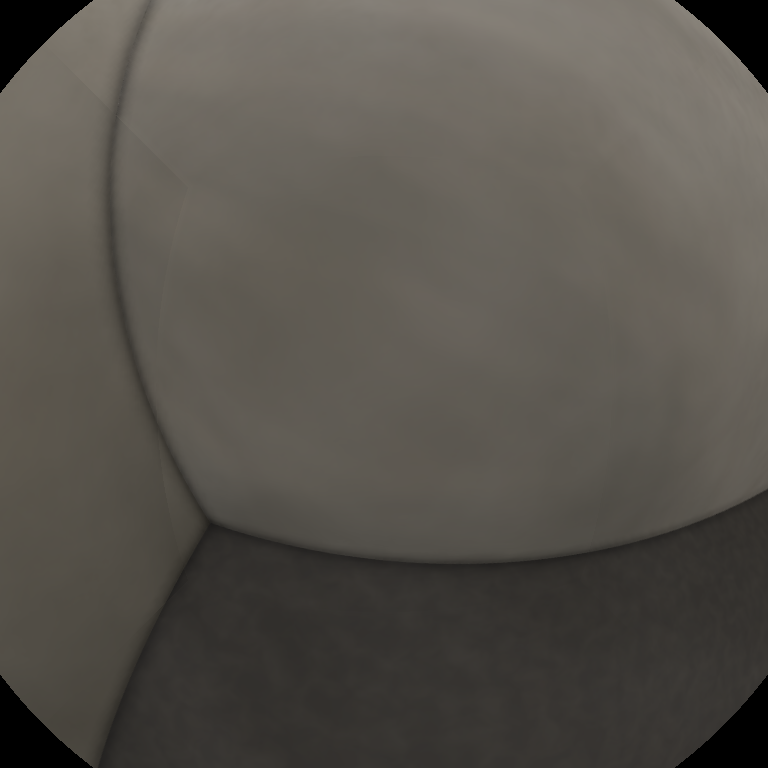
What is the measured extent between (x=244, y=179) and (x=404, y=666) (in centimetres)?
64.6

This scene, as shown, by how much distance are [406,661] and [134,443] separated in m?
0.532

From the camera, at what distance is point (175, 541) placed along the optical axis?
38.8cm

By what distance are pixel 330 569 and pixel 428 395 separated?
38.6 cm

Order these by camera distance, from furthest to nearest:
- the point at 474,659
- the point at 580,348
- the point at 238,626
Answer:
the point at 238,626
the point at 474,659
the point at 580,348

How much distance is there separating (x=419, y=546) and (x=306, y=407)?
30.8 cm

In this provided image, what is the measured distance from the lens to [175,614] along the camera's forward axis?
0.303 metres

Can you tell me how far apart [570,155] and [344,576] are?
656 mm

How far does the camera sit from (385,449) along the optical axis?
33.6 centimetres

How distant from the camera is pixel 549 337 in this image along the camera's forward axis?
0.820 feet

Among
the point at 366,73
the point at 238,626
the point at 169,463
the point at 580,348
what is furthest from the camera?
the point at 169,463

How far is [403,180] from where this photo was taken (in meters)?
0.202

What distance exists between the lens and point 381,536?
0.428 meters

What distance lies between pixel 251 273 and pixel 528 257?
262mm

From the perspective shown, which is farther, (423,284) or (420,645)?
(420,645)

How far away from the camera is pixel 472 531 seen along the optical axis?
0.401 meters

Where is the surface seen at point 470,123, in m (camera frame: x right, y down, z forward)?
(0.073, -0.221, 0.168)

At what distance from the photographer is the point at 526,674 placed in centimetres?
24.5

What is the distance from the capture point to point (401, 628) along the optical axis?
34.8 cm

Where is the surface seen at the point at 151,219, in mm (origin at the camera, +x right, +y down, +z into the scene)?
(-275, -195, 226)

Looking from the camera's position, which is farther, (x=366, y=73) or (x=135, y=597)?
(x=135, y=597)

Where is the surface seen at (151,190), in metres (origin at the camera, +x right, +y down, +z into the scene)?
(-0.274, -0.228, 0.208)
